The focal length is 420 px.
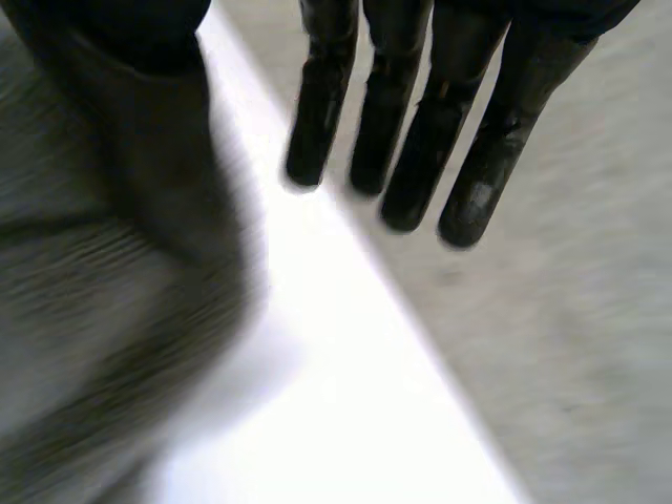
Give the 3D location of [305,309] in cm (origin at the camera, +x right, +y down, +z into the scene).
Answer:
(-2.5, 5.6, 38.2)

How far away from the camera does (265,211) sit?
0.42 metres

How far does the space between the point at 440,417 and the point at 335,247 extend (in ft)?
0.74

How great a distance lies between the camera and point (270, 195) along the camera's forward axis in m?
0.45

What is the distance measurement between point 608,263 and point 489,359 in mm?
174

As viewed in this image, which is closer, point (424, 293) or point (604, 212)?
point (604, 212)

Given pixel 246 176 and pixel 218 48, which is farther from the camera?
pixel 218 48

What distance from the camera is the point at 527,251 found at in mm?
487

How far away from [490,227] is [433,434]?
9.82 inches

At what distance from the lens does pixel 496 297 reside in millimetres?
505

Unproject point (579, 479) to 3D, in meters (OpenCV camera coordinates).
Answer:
(0.282, 0.264, 0.468)

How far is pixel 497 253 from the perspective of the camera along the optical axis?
0.50 m

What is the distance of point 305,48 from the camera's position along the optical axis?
0.62 metres

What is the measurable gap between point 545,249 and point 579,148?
118 millimetres

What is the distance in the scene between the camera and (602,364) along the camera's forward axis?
455mm

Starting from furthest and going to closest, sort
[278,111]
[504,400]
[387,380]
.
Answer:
[278,111], [504,400], [387,380]

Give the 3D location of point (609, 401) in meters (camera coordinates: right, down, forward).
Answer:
(0.306, 0.170, 0.453)

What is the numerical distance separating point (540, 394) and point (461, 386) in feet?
0.30

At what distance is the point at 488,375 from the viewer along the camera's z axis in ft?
1.68

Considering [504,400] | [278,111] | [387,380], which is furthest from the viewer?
[278,111]

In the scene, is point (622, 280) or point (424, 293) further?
point (424, 293)

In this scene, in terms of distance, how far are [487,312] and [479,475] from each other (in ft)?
0.60

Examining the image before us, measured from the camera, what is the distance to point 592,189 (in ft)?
1.49
